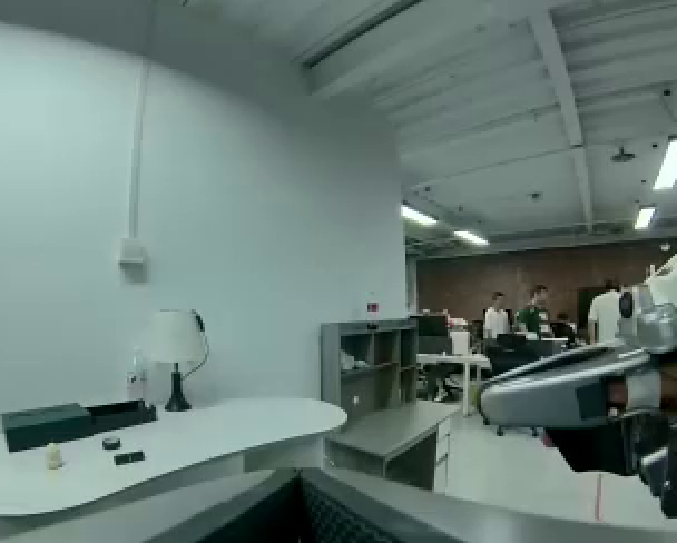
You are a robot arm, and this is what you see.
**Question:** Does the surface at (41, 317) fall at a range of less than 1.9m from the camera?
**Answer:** yes

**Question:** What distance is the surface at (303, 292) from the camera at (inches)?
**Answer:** 67in

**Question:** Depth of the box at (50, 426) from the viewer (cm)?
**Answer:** 63cm

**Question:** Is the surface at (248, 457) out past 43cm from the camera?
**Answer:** yes

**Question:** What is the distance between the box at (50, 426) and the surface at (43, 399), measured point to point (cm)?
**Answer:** 24cm

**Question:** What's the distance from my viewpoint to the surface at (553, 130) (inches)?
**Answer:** 99in

